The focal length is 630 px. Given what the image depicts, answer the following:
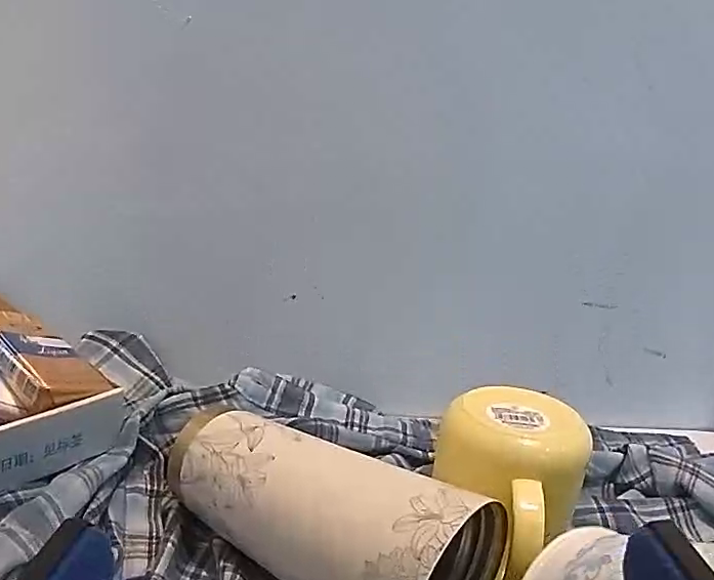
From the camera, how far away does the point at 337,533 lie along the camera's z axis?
25.3cm

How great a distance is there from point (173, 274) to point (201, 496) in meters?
0.218

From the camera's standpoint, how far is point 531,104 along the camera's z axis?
470 millimetres

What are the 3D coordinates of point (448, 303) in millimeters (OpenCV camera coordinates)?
(73, 11, 506)

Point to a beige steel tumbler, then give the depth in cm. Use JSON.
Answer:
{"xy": [339, 532], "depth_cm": 25.2}

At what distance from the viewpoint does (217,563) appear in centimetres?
29.7

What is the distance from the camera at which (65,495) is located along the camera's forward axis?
277mm

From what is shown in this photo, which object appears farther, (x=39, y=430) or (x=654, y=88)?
(x=654, y=88)

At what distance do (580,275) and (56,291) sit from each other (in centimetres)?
43.3

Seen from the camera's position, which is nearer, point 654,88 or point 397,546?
point 397,546

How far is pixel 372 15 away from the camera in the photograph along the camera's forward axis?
0.445 meters

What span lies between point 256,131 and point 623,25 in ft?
1.019

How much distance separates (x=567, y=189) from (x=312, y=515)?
34.8 cm

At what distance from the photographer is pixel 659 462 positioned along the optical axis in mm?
411

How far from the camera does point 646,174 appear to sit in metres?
0.492

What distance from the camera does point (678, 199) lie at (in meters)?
0.500

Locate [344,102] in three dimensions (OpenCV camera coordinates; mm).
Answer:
(-10, -141, 460)

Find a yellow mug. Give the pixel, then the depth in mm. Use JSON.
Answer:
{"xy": [515, 451], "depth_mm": 295}

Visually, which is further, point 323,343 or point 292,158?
point 323,343
